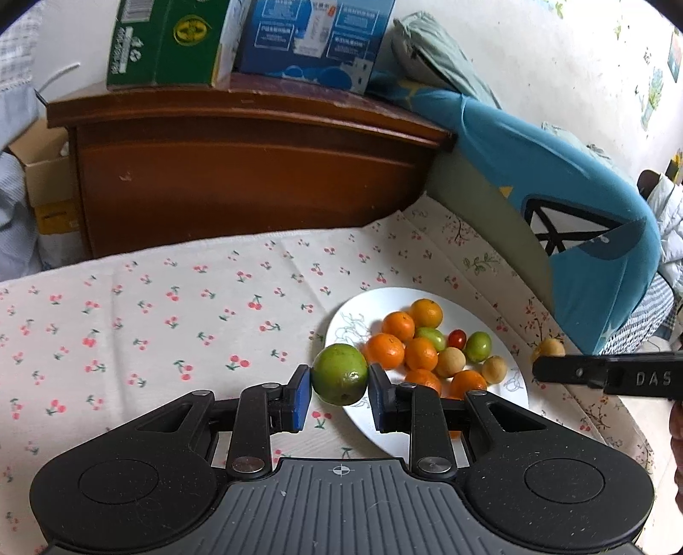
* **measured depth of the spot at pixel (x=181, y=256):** 30 cm
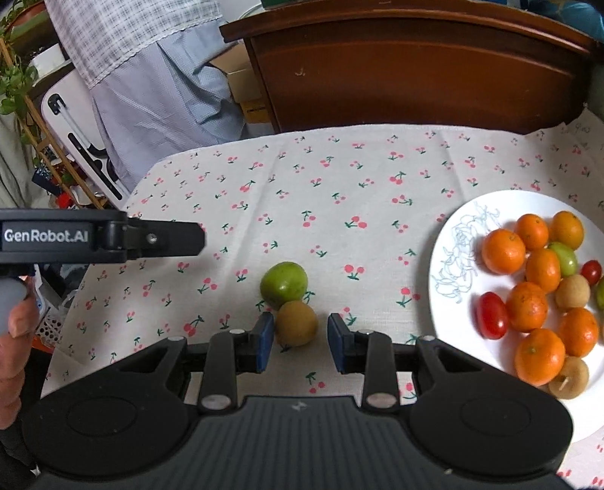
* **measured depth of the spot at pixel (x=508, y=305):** 13 cm
